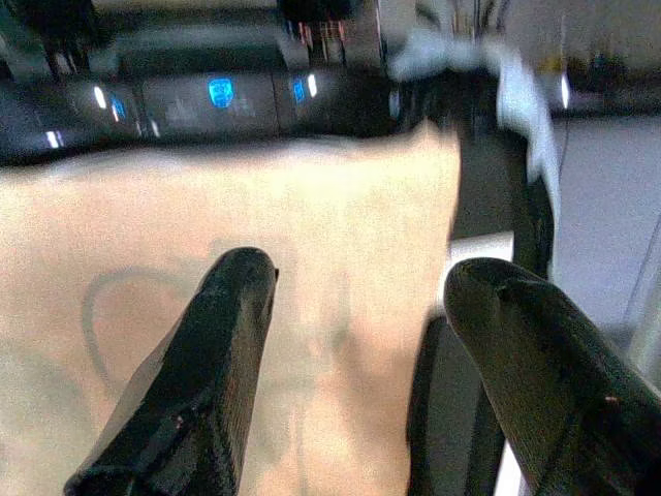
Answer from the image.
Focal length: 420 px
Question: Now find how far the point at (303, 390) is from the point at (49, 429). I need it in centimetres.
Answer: 16.8cm

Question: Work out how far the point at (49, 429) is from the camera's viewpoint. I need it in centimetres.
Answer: 27.1cm

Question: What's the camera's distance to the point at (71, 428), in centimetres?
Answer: 26.9cm

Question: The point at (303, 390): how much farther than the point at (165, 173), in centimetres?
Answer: 4.1cm

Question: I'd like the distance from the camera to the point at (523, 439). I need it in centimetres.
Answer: 7.4cm

